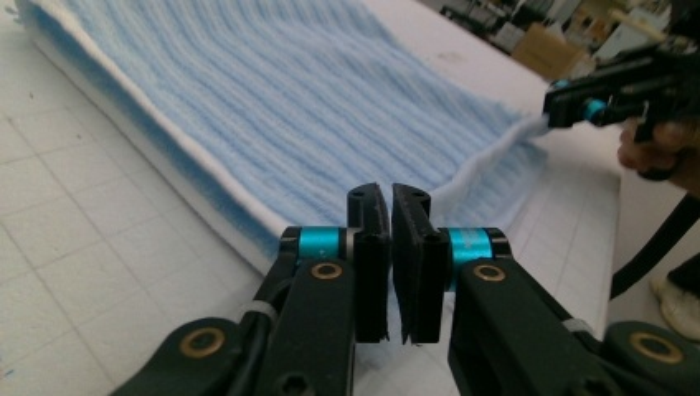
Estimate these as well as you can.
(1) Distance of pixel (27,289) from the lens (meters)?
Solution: Roughly 0.103 m from the viewpoint.
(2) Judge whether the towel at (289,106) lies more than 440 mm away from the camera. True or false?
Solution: False.
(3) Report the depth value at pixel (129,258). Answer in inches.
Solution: 4.7 in from the camera.
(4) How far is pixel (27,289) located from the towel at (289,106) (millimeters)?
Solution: Somewhere around 147 mm.
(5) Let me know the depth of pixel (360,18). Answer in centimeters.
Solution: Its depth is about 31.3 cm.
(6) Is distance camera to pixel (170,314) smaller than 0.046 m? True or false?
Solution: False.
